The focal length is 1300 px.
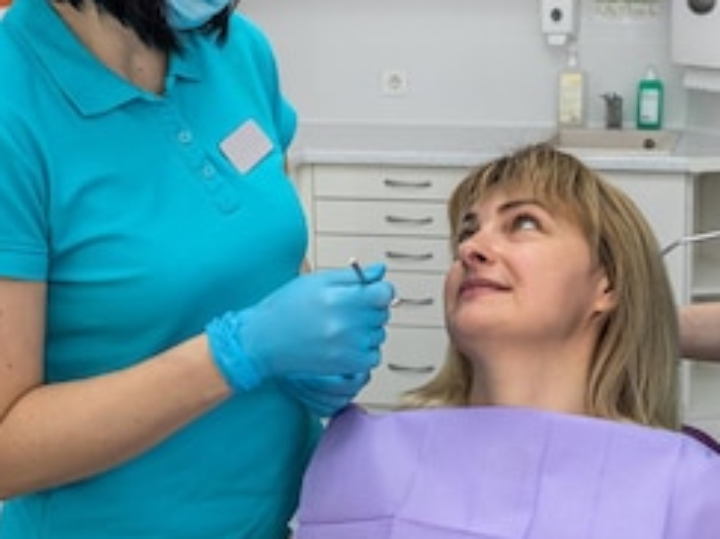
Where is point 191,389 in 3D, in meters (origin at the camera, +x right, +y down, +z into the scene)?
(-0.15, 0.11, 1.17)

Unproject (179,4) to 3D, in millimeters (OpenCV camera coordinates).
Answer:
(-170, -252, 1254)

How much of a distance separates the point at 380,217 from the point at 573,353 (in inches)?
94.7

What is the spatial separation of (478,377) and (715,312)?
1.01 feet

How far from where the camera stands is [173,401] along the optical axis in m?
1.17

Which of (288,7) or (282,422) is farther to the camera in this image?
(288,7)

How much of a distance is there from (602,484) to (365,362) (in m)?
0.27

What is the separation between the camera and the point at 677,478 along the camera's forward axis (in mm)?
1256

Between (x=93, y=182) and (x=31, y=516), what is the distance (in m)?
0.34

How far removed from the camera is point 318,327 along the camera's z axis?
1.17m

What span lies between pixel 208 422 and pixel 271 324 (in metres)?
0.17

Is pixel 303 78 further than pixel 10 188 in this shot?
Yes

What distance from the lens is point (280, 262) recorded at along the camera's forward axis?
4.39ft

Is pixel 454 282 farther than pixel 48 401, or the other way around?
pixel 454 282

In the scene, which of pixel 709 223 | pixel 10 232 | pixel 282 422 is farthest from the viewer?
pixel 709 223

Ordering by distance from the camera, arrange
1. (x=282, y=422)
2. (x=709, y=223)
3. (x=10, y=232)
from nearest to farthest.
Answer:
(x=10, y=232)
(x=282, y=422)
(x=709, y=223)

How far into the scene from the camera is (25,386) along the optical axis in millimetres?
1178

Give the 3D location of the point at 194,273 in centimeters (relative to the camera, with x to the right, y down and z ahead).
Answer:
(-15, 0, 124)

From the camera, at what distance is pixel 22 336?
1.16 metres

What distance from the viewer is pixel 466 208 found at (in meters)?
1.52

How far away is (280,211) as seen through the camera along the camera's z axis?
4.37 feet

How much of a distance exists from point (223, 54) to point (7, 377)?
43cm

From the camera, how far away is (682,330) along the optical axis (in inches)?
61.1
